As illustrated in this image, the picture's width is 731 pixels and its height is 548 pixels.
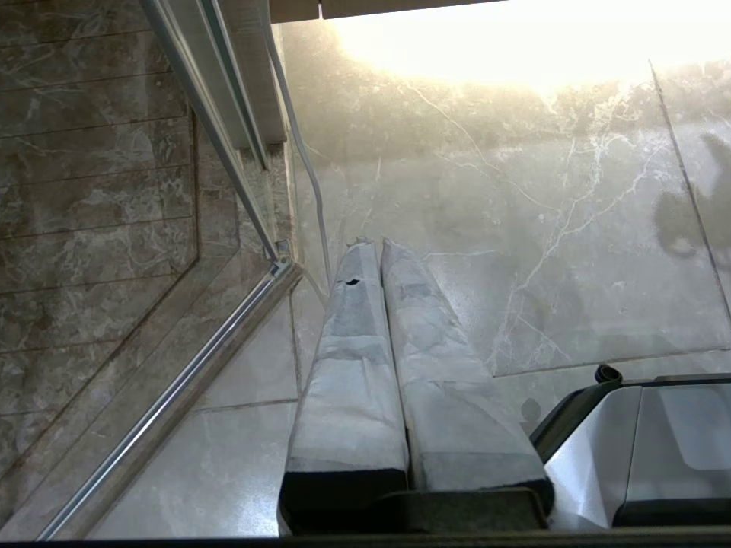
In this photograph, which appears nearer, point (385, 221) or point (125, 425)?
point (125, 425)

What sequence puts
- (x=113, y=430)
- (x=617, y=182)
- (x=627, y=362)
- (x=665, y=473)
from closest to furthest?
(x=665, y=473) < (x=113, y=430) < (x=627, y=362) < (x=617, y=182)

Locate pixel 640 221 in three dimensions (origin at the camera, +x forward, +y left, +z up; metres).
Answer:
(0.720, -0.383, 0.073)

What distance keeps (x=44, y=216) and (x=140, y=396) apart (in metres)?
0.300

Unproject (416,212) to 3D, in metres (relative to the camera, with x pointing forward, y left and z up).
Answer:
(0.709, -0.069, 0.086)

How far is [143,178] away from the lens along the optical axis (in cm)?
68.6

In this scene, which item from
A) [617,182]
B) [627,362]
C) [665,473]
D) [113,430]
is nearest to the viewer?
[665,473]

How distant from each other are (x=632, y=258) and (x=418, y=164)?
0.324 metres

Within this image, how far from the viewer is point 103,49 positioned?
0.737 meters

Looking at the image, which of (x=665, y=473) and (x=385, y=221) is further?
(x=385, y=221)

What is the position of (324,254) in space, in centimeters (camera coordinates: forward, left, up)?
(68.8, 6.2, 2.6)

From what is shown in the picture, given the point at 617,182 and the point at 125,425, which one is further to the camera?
the point at 617,182

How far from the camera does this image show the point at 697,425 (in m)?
0.409

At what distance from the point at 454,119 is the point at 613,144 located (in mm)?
236

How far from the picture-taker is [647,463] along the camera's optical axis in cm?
40.1

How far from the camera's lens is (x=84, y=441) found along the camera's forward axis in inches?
22.36

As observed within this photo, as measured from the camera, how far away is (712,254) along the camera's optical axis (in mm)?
711

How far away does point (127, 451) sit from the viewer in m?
0.562

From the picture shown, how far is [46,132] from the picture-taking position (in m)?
0.697

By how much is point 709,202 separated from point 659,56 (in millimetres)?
247

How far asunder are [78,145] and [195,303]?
1.013ft

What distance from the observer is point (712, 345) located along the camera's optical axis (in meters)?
0.676

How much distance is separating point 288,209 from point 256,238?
59 mm
